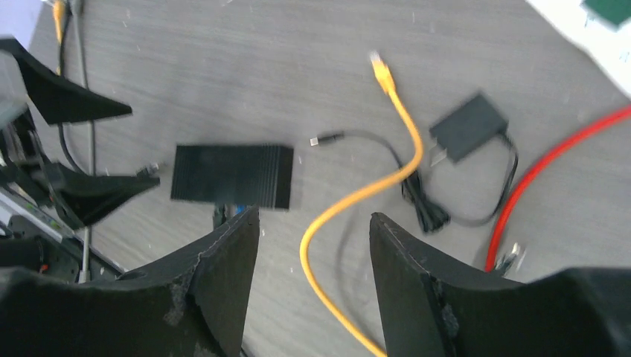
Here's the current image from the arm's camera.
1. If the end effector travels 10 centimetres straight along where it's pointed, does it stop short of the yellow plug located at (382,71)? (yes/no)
Yes.
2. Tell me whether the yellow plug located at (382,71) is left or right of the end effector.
Right, I think.
